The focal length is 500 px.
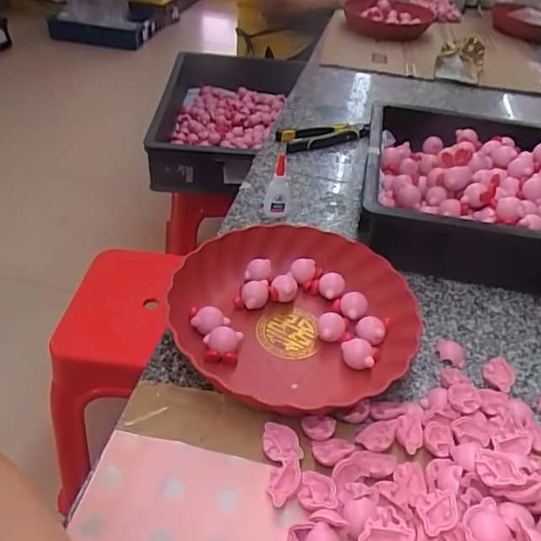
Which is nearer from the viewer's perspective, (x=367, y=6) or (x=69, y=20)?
(x=367, y=6)

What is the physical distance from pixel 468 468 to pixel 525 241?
26.2 centimetres

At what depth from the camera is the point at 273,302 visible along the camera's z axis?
527mm

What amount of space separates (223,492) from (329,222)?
0.386 m

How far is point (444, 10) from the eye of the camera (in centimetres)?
132.7

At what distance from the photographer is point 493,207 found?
58.3 cm

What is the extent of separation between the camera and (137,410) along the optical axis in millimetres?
424

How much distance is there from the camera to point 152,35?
248.3 centimetres

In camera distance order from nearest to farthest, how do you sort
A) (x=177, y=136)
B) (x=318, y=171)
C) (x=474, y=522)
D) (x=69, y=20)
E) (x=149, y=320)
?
(x=474, y=522) → (x=318, y=171) → (x=149, y=320) → (x=177, y=136) → (x=69, y=20)

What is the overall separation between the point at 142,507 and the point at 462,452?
25.1 cm

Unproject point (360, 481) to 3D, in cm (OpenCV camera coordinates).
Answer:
(6.8, 16.1, 38.0)

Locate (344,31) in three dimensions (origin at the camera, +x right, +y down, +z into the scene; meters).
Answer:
(0.185, -0.599, 1.252)

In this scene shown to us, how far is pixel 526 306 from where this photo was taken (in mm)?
573

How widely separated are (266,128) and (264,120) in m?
0.034

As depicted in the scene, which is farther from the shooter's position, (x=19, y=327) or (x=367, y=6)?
(x=19, y=327)

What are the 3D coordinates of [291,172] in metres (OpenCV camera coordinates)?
(0.032, -0.147, 0.750)

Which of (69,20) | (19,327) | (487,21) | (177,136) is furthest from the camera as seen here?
(69,20)

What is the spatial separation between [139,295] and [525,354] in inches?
24.03

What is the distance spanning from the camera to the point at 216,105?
1.306 meters

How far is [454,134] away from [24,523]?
687 mm

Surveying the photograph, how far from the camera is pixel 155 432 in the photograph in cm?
41.3

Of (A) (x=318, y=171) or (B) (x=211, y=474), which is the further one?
(A) (x=318, y=171)

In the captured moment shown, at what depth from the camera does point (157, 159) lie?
102.7 centimetres
